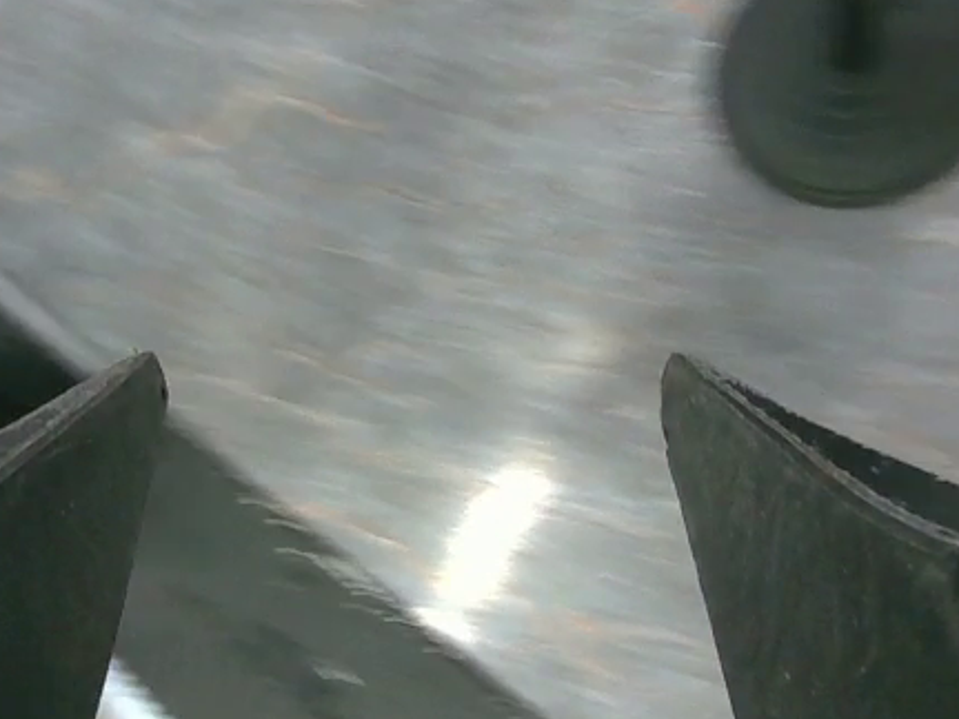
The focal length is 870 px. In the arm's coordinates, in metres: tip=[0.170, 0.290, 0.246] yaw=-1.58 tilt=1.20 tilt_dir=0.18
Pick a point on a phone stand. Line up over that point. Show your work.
Phone stand: pixel (864, 58)
Spot straight below the gripper: (665, 454)
Offset right in the picture ≈ 0.092 m
Offset up in the picture ≈ 0.143 m
Picture right, in the arm's axes = (cos(yaw), sin(yaw)) = (cos(-1.58), sin(-1.58)) = (-0.009, -1.000)
Picture up, in the arm's axes = (-sin(yaw), cos(yaw)) = (1.000, -0.009)
Move = offset right × picture right + offset up × picture up = 0.092 × (-0.009, -1.000) + 0.143 × (1.000, -0.009) = (0.142, -0.093) m
Goal = tip + move = (0.170, 0.290) + (0.142, -0.093) = (0.312, 0.197) m
Length of the move = √(0.142² + (-0.093)²) = 0.170 m
Lined up to begin with (within 0.02 m)? 0.170 ≥ 0.02, so no
